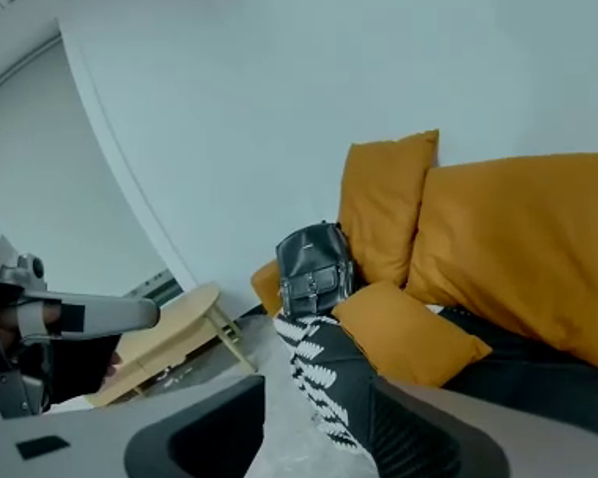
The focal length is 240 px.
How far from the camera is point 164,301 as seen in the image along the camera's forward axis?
1.523 meters

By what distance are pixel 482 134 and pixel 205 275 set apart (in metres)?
1.513

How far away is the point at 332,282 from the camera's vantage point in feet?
2.346

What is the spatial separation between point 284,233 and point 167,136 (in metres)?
0.920

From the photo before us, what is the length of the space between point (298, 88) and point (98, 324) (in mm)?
1288

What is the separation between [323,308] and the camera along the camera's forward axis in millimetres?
703

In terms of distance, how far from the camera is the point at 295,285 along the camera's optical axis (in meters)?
0.778

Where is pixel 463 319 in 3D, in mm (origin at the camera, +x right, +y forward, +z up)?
(372, 448, -178)

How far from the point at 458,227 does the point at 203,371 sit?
1536 mm

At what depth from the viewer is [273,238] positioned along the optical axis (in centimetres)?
153.0

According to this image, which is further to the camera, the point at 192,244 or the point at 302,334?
the point at 192,244

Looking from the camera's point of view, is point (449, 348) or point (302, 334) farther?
point (302, 334)

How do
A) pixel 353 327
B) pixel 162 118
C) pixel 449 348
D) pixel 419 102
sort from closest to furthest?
pixel 449 348, pixel 353 327, pixel 419 102, pixel 162 118

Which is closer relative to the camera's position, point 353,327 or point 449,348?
point 449,348

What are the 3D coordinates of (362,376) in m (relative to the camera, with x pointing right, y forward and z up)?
(0.139, 0.461, -0.303)

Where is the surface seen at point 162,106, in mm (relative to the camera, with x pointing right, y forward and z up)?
(-791, 1211, 782)

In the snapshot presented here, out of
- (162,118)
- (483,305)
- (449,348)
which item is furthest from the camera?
(162,118)

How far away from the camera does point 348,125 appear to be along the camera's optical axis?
3.123ft

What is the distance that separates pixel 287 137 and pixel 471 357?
4.751ft

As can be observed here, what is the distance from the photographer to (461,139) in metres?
0.578

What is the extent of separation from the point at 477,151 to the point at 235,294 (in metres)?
1.465

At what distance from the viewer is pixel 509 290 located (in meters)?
0.350

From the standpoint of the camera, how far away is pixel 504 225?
37.6 cm
